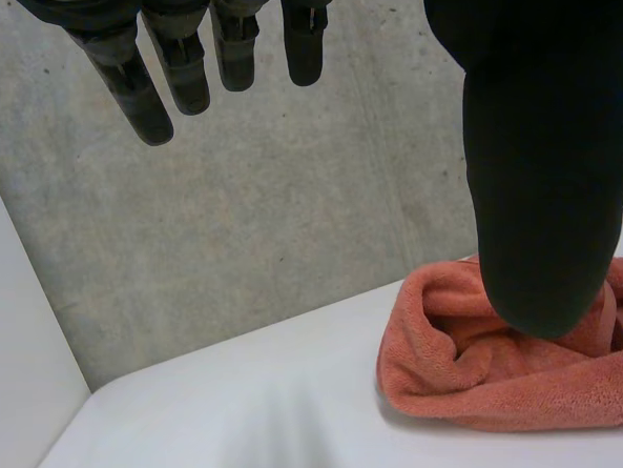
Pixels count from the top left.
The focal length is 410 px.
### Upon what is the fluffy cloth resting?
On a white surface.

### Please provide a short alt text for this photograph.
A dark robotic hand is held above a white surface with a crumpled reddish towel.

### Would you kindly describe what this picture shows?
The picture shows the black fingers and thumb of a robotic hand in the foreground, with a coral-coloured cloth lying on a white surface and a grey, concrete-like area beyond it.

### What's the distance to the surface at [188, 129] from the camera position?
Along the camera's viewing axis, the surface at [188, 129] is 0.636 metres out.

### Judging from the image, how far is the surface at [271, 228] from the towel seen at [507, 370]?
Measured point to point, the surface at [271, 228] and the towel seen at [507, 370] are 0.430 metres apart.

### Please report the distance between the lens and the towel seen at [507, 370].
Looking through the camera, the towel seen at [507, 370] is about 0.330 metres away.

